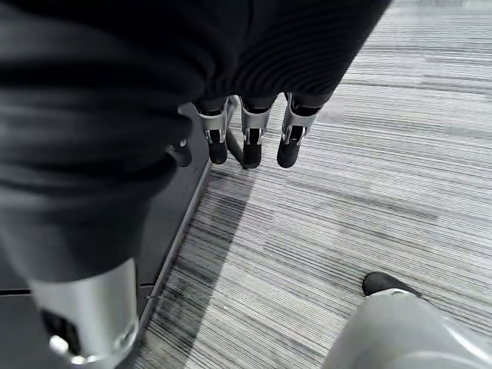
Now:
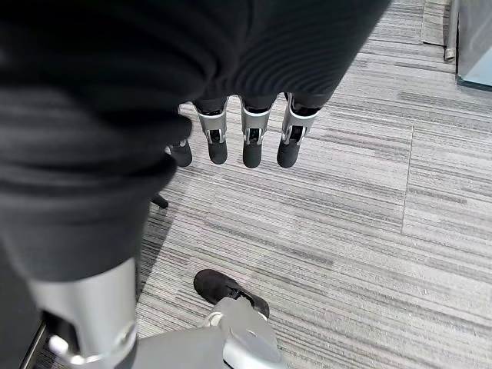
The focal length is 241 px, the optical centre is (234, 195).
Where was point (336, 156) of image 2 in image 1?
[447, 103]
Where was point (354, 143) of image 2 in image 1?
[471, 86]
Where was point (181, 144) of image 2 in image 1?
on the gripper
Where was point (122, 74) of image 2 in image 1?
on the gripper
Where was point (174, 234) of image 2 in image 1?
[259, 194]
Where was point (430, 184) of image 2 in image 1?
out of view
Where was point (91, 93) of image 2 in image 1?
on the gripper
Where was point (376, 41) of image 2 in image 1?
out of view
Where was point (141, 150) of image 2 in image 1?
on the gripper
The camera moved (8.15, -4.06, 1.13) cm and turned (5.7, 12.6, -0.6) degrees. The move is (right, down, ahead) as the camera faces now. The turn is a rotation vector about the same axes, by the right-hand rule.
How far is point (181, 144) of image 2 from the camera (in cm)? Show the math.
Same point in image 1: it moves with the camera, so can't triangulate
Depth by eye ~ 13.5 cm
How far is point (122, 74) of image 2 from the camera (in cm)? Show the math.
Same point in image 1: it moves with the camera, so can't triangulate
Depth by eye ~ 5.0 cm
